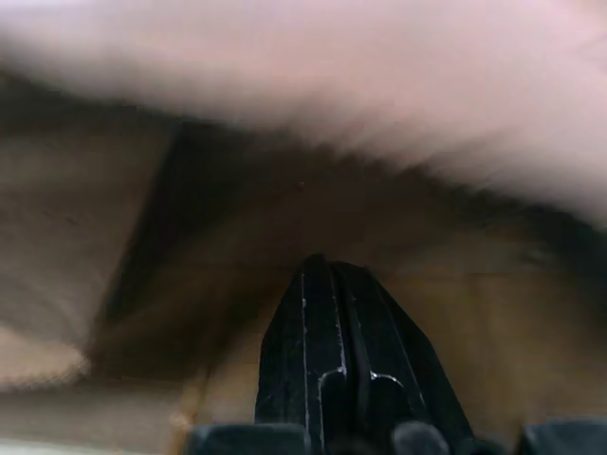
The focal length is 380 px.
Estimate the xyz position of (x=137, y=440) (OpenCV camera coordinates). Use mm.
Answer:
(-34, 44, 77)

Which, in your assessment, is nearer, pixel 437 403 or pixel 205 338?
pixel 437 403

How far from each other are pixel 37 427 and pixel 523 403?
104 millimetres

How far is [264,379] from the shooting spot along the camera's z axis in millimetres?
65

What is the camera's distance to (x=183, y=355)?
0.289 ft

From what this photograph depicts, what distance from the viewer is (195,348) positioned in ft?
0.295

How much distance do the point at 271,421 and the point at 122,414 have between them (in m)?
0.041

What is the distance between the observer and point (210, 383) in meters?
0.085

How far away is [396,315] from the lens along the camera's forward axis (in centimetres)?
7.2

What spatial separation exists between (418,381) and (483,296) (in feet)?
0.174

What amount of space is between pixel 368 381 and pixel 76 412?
0.061m

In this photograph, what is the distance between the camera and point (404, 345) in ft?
0.216

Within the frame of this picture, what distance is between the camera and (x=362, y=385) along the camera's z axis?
6.1cm

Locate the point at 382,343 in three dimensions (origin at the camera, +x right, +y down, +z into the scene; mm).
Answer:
(14, 20, 65)

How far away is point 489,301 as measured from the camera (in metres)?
0.102

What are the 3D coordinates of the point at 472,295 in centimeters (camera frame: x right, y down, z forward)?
(4.8, 1.9, 10.3)

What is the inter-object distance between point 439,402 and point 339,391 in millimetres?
16

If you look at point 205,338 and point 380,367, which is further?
point 205,338

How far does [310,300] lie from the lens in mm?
74
